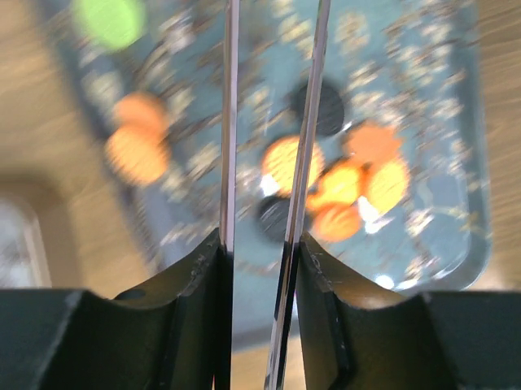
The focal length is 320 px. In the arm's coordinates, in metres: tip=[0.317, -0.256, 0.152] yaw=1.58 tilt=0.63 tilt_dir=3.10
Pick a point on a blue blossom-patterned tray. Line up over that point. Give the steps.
Blue blossom-patterned tray: at (402, 56)
Going straight down, the gripper lands at: (255, 179)
Gap right in the image ≈ 0.119 m
Gap up in the image ≈ 0.099 m
Image right, in the arm's axes = (cos(yaw), sin(yaw)) = (cos(1.58), sin(1.58)) = (-0.009, 1.000)
Image up, in the arm's axes = (-sin(yaw), cos(yaw)) = (-1.000, -0.009)
Move = gap right × image right + gap up × image up = 0.119 × (-0.009, 1.000) + 0.099 × (-1.000, -0.009) = (-0.100, 0.118) m
Goal = tip + move = (0.317, -0.256) + (-0.100, 0.118) = (0.217, -0.138) m
Distance to move = √((-0.100)² + 0.118²) = 0.155 m
Lined up before moving (within 0.02 m)? 0.155 ≥ 0.02, so no
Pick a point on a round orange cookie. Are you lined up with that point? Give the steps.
Round orange cookie: at (140, 160)
Going straight down, the gripper lands at: (255, 179)
Gap right in the image ≈ -0.090 m
Gap up in the image ≈ 0.021 m
Image right, in the arm's axes = (cos(yaw), sin(yaw)) = (cos(1.58), sin(1.58)) = (-0.009, 1.000)
Image up, in the arm's axes = (-sin(yaw), cos(yaw)) = (-1.000, -0.009)
Move = gap right × image right + gap up × image up = -0.090 × (-0.009, 1.000) + 0.021 × (-1.000, -0.009) = (-0.020, -0.090) m
Goal = tip + move = (0.317, -0.256) + (-0.020, -0.090) = (0.297, -0.346) m
Distance to move = √((-0.020)² + (-0.090)²) = 0.092 m
Lined up (within 0.02 m)? 0.092 ≥ 0.02, so no
